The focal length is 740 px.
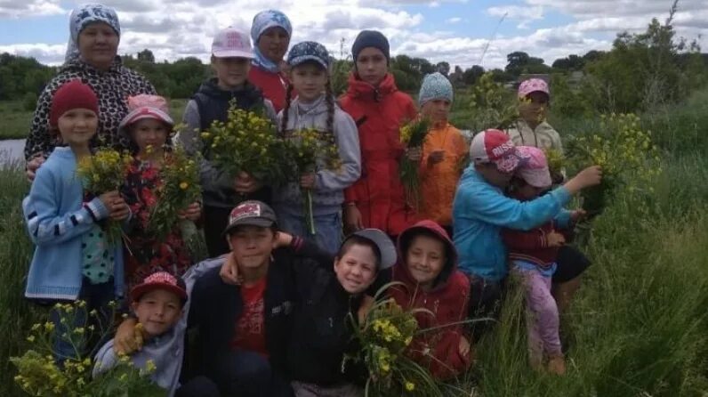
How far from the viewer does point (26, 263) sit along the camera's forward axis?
4.87m

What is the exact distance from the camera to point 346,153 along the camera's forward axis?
15.8 ft

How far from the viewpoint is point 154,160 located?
176 inches

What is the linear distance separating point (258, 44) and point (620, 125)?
269 cm

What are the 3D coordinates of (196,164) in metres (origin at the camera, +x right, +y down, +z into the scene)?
(-0.90, -0.19, 4.18)

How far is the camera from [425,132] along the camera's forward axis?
4895 mm

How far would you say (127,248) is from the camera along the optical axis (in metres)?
4.33

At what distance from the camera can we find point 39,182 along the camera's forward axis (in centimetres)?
407

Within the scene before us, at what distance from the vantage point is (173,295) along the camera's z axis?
12.7 ft

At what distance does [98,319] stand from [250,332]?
0.82 m

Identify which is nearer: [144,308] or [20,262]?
[144,308]

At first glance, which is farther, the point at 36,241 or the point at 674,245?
the point at 674,245

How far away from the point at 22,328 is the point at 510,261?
3.11m

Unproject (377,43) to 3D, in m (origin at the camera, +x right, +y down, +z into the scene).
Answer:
(0.17, -1.09, 5.18)

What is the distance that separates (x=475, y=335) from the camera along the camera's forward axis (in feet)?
14.8

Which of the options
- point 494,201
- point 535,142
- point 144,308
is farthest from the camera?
point 535,142

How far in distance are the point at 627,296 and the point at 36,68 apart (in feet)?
44.6

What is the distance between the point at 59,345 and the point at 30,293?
0.34m

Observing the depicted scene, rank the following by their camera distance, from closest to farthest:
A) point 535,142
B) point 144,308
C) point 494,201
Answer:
point 144,308, point 494,201, point 535,142

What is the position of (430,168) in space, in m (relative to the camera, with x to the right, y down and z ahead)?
(0.56, -0.22, 5.31)

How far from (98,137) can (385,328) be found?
2.19m

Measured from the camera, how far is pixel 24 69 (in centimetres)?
1633
